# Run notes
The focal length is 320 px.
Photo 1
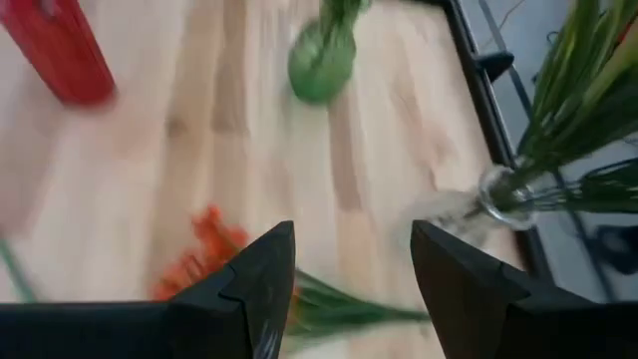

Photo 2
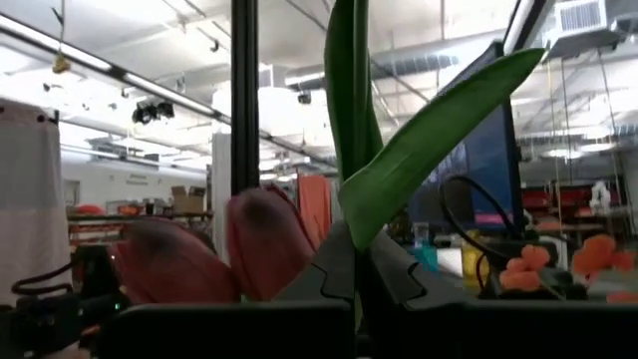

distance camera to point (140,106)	3.842 meters
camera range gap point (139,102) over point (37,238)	2.431 meters
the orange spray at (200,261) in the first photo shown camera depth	0.282 meters
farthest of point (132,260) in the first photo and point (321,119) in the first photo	point (321,119) in the first photo
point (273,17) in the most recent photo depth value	2.638 meters
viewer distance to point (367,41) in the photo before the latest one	0.464 meters
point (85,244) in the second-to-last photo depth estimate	0.265 meters
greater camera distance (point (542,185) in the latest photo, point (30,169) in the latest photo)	point (542,185) in the latest photo
